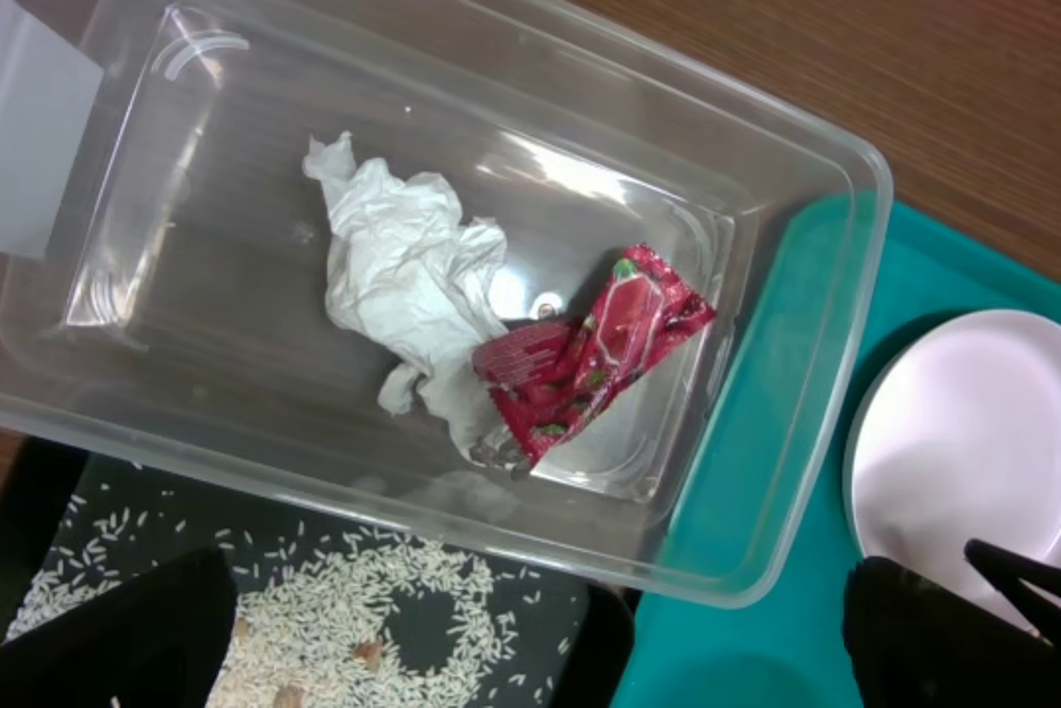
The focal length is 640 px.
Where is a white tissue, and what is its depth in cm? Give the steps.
Pixel: (411, 265)
Edge pixels: (326, 308), (489, 282)
Size in pixels = √((489 - 326)² + (308 - 282)²) = 165 px
True size ≈ 7.1 cm
Depth = focal length · true size / size in pixels = 640 · 7.1 / 165 = 27.5 cm
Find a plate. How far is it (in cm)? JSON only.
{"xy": [989, 458], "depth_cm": 37.5}
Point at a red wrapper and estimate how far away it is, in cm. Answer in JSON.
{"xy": [561, 365], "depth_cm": 29.2}
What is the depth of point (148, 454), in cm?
19.9
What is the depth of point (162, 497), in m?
0.295
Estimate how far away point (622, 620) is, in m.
0.328
